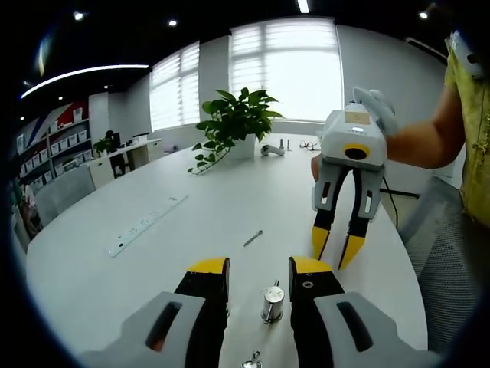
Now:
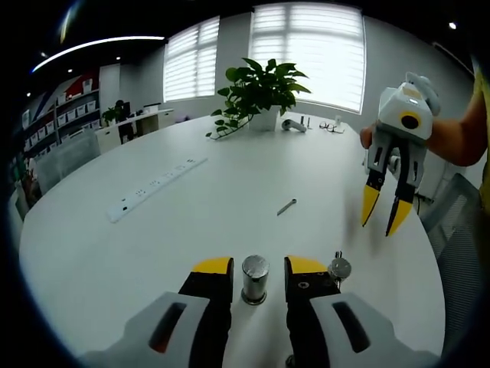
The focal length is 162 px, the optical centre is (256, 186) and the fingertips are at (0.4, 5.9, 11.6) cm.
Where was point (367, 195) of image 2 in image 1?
[315, 236]
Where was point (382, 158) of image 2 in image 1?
[330, 194]
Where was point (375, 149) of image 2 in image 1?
[322, 186]
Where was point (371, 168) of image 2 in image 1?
[318, 207]
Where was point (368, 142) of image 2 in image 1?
[317, 177]
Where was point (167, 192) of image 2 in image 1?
[156, 228]
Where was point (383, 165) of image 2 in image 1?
[332, 201]
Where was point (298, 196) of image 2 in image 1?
[271, 225]
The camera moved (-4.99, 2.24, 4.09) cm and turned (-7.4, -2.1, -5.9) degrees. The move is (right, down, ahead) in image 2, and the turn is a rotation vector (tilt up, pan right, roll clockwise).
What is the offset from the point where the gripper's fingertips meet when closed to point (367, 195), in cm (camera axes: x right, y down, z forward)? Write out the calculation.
In image 1: (315, 236)
Lens distortion: too large to triangulate
Depth ≈ 16.0 cm
Right of the camera ≈ 13.2 cm
Down from the camera ≈ 1.0 cm
From the fingertips = (right, down, depth) - fingertips = (13.2, 1.0, 16.0) - (0.4, 5.9, 11.6) = (12.8, -4.9, 4.4) cm
Between the fingers? no
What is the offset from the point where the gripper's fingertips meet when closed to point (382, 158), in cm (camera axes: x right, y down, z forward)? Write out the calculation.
In image 1: (330, 194)
Lens distortion: too large to triangulate
Depth ≈ 15.4 cm
Right of the camera ≈ 15.7 cm
Down from the camera ≈ -3.5 cm
From the fingertips = (right, down, depth) - fingertips = (15.7, -3.5, 15.4) - (0.4, 5.9, 11.6) = (15.3, -9.4, 3.8) cm
Between the fingers? no
